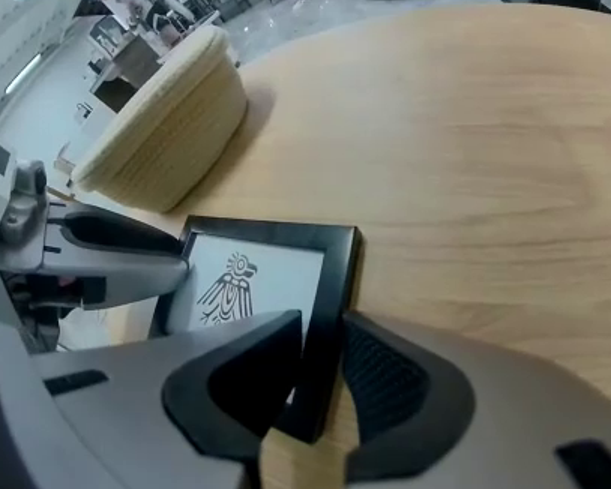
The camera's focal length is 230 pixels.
From the camera's point of view, is point <350, 257> more than 5 centimeters away? Yes
From the camera's point of view, is point <425, 294> more than 30 centimeters away? No
From the camera's point of view, is point <273, 74> more than 48 centimeters away? No
From the camera's point of view, is point <418, 66> more than 30 centimeters away? No
From the camera's point of view, is point <415, 264> more than 6 centimeters away? Yes
From the camera's point of view, is point <391, 86> more than 27 centimeters away? No
depth from camera for point <487, 102>
[cm] Reply in plain English. I'd estimate 10.8 centimeters.
